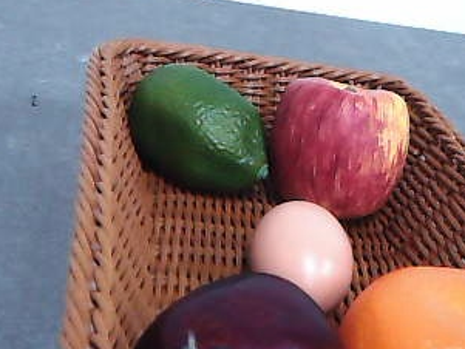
**In image pixel coordinates, with x growing rightward, does the green fruit at x=195, y=127 have a larger x value than the egg at x=302, y=246?**
no

**If you stuck a marker halfway between the egg at x=302, y=246 and the green fruit at x=195, y=127, which side of the marker would the green fruit at x=195, y=127 be on, right or left?**
left

